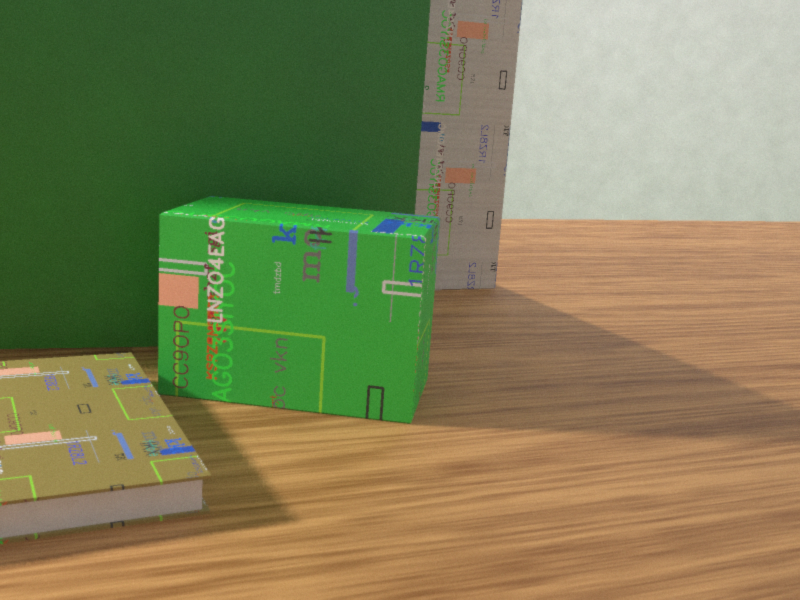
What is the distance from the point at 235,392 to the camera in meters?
0.344

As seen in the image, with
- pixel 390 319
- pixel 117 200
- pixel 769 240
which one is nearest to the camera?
pixel 390 319

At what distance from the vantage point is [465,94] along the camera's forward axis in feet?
1.737

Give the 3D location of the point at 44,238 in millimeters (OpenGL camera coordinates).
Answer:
(-144, 25, -378)

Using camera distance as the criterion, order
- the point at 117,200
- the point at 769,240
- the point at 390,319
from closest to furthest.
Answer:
the point at 390,319, the point at 117,200, the point at 769,240

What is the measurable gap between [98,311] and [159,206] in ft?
0.168

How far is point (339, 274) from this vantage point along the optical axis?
32.9cm

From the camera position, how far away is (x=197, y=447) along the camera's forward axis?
305mm

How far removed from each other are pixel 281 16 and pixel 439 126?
0.536 feet

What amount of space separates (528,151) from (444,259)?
3236mm

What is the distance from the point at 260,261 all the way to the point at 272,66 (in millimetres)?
99

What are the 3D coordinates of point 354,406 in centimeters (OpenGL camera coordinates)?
(-1.7, -3.9, -33.9)

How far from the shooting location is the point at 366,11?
15.41 inches

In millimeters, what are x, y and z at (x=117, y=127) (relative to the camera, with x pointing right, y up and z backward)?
(-114, 69, -375)

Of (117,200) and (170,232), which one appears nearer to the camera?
(170,232)

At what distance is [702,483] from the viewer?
305 mm

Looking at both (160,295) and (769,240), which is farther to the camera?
(769,240)

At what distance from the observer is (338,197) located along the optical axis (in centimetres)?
40.8

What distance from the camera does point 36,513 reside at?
0.240 metres

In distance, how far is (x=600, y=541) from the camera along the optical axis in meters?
0.261

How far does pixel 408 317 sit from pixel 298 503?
0.279 ft

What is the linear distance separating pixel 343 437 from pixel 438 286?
0.793 feet
